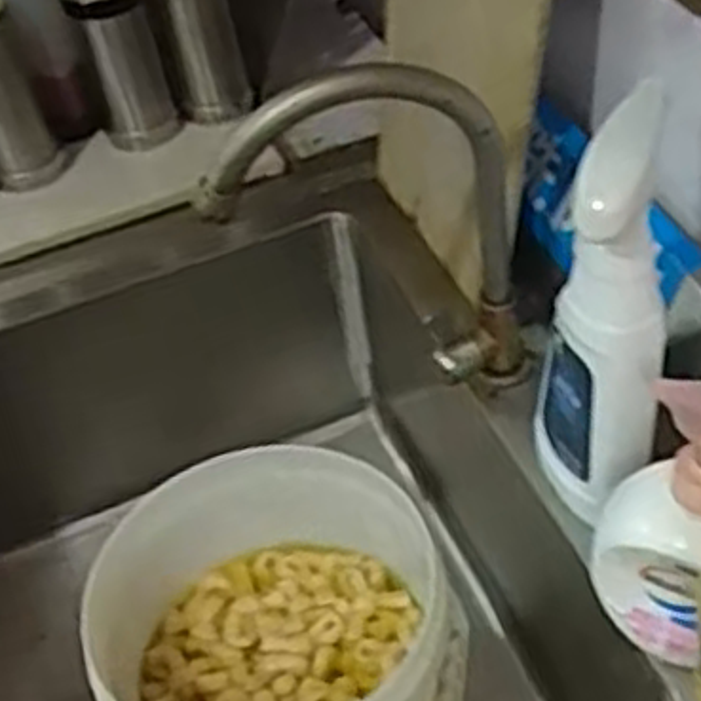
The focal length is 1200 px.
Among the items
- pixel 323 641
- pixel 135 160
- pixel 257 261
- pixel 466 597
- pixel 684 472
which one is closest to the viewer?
pixel 684 472

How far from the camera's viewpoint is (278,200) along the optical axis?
1284 mm

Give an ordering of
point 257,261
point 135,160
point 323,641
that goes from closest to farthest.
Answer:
point 323,641 → point 257,261 → point 135,160

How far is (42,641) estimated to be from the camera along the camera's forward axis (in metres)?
1.218

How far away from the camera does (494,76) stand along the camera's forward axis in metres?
1.039

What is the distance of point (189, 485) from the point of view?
0.957 meters

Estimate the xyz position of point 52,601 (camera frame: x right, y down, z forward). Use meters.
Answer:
(-0.299, 0.252, 1.233)

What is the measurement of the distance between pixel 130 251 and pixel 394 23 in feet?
1.217

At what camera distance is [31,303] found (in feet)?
3.892

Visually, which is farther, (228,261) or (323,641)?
(228,261)

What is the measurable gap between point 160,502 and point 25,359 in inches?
12.39

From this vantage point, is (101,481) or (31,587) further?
(101,481)

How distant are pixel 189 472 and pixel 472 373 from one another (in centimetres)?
23.8

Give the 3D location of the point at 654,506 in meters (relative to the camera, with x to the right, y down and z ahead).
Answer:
(0.166, 0.085, 0.648)

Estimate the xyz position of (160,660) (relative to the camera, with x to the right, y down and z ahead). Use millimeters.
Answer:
(-145, 237, 933)

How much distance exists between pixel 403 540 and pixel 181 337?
14.91 inches

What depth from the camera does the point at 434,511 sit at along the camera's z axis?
1.187 meters

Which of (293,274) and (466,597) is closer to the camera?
(466,597)

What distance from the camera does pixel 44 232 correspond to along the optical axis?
1261 mm

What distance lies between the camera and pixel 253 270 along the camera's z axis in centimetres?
121.7

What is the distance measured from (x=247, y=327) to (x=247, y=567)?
32.2 centimetres

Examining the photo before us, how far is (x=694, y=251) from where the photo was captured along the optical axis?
0.764 meters

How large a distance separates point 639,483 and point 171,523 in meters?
0.429
